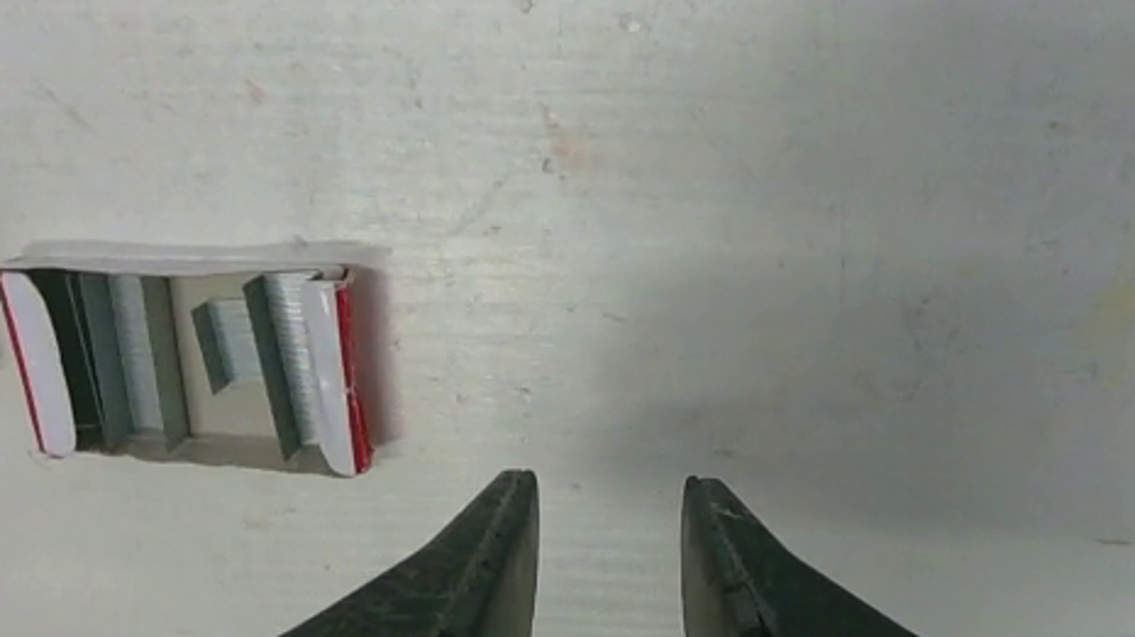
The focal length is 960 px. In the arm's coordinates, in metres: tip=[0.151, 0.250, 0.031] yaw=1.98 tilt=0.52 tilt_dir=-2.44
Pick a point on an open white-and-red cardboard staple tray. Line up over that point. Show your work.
Open white-and-red cardboard staple tray: at (35, 369)
Where the gripper would land: (638, 415)
Offset right in the picture ~ -0.114 m
Offset up in the picture ~ 0.006 m
Picture right, in the arm's axes = (cos(yaw), sin(yaw)) = (cos(1.98), sin(1.98)) = (-0.398, 0.917)
Picture up, in the arm's axes = (-sin(yaw), cos(yaw)) = (-0.917, -0.398)
Move = offset right * picture right + offset up * picture up = -0.114 * (-0.398, 0.917) + 0.006 * (-0.917, -0.398) = (0.040, -0.107) m
New position = tip + move = (0.151, 0.250) + (0.040, -0.107) = (0.191, 0.143) m
Distance to move = sqrt(0.040**2 + (-0.107)**2) = 0.114 m
Lined up to begin with (within 0.02 m)? 0.114 >= 0.02, so no
